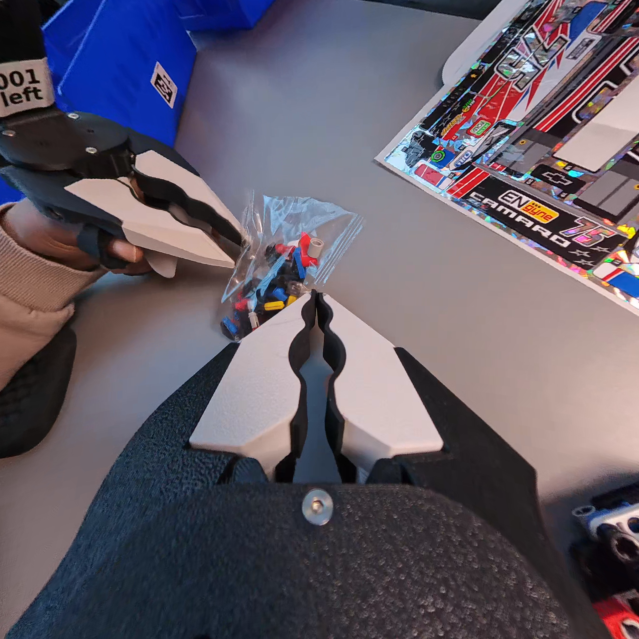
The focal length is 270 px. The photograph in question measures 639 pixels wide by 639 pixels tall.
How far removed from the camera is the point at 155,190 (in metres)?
0.186

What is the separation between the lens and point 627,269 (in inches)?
4.63

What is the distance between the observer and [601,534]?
0.083 metres

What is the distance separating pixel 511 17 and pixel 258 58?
262mm

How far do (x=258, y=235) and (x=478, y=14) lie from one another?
233 mm

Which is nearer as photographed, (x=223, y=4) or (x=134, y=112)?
(x=134, y=112)

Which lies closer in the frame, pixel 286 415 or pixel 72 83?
pixel 286 415

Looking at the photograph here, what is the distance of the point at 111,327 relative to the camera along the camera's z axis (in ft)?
0.853

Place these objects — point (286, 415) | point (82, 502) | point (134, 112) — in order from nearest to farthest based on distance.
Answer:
point (286, 415) → point (82, 502) → point (134, 112)

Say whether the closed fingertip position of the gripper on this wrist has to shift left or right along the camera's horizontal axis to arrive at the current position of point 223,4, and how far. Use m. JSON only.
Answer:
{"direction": "left", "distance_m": 0.117}

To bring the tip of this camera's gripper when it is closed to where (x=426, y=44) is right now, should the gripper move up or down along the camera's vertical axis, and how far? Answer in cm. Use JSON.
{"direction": "up", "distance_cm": 20.2}

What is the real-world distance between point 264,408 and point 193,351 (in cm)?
15.8

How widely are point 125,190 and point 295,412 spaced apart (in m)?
0.183

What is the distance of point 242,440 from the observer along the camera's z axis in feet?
0.212

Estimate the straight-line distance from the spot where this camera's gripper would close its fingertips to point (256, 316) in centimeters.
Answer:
4.2

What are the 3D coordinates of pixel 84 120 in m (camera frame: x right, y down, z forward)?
(-0.162, -0.137, 0.185)

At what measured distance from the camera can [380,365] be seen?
0.087 m

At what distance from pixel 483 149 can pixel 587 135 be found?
4.7 centimetres

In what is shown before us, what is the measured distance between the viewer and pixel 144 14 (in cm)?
30.3

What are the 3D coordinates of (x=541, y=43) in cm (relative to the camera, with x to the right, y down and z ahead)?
(13.2, -16.4, 16.0)

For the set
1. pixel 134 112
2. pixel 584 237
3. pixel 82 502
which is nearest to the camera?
pixel 584 237

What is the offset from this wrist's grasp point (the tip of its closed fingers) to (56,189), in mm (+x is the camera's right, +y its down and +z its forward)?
(-152, -60, 2)

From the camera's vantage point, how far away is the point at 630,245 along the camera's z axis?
0.119m

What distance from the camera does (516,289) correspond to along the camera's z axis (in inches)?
5.23

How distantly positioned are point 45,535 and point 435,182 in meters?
0.382

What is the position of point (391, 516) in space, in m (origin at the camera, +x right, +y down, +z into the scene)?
(0.013, 0.036, 0.048)
